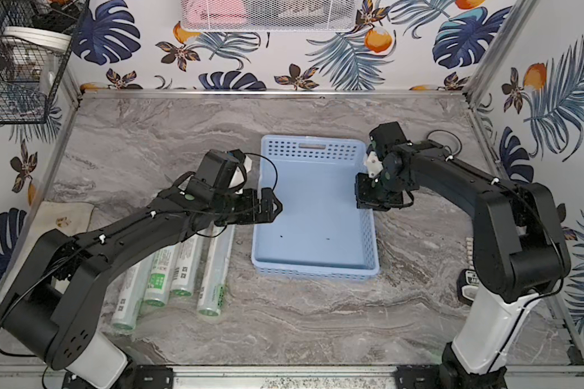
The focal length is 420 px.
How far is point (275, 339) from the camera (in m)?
0.82
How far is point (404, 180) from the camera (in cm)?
73.4
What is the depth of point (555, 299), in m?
0.91
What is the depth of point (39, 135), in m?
1.09
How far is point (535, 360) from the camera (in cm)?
79.6
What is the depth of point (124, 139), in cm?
113.6
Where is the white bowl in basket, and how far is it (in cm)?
(50, 38), 81.5 cm
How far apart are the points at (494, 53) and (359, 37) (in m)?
0.37
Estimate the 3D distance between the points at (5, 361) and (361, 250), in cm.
74.4
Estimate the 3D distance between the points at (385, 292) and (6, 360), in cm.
75.7
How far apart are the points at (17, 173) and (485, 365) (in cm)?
101.3
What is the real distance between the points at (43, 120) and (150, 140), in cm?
36.6
